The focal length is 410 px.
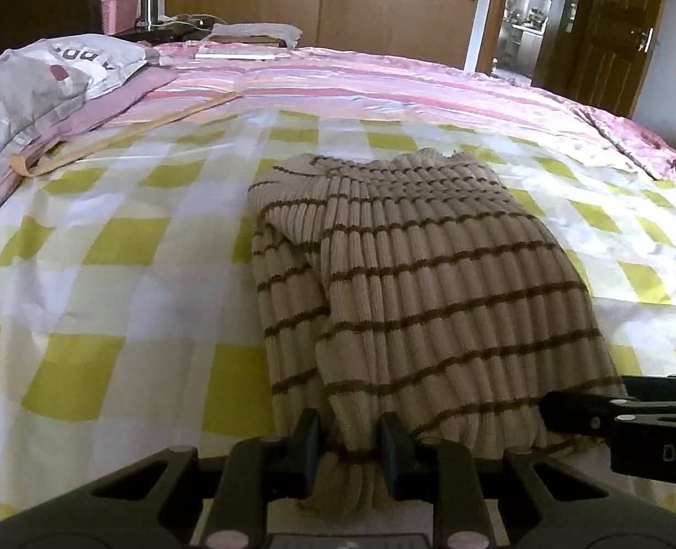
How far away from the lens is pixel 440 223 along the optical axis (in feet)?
0.715

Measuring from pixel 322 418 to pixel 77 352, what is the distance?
15.1cm

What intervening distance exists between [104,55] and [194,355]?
25.48 inches

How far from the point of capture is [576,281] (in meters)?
0.193

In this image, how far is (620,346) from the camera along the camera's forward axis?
23.7 centimetres

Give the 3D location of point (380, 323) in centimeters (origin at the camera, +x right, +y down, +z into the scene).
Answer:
(1.8, 2.0, 16.9)

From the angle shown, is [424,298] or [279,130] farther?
[279,130]

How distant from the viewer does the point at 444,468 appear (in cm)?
8.1

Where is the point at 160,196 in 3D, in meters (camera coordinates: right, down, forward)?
(-0.148, -0.068, 0.319)

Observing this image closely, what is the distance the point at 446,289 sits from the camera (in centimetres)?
18.7

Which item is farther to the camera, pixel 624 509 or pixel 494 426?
pixel 494 426

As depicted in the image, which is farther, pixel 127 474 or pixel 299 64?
pixel 299 64

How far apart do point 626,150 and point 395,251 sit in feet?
2.735

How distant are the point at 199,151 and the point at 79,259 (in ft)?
0.639

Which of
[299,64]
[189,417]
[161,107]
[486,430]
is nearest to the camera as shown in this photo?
[486,430]

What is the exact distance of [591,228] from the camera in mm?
370

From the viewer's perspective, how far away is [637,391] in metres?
0.168

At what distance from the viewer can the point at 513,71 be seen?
4291 millimetres

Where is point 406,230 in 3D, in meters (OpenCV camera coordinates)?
(0.035, -0.023, 0.211)

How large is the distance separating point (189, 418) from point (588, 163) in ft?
2.293

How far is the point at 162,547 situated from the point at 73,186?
0.392 meters

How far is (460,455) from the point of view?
0.087m

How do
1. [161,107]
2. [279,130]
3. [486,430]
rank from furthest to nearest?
[161,107]
[279,130]
[486,430]
